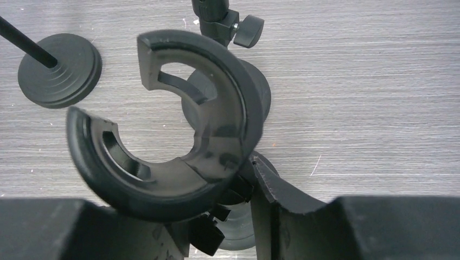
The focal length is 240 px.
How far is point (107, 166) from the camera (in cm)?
6.0
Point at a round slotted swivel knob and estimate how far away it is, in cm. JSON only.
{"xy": [251, 25], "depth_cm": 16.1}
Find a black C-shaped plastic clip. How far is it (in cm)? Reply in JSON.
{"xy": [120, 179], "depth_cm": 6.1}
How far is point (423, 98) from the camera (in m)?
0.29
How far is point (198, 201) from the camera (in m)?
0.07
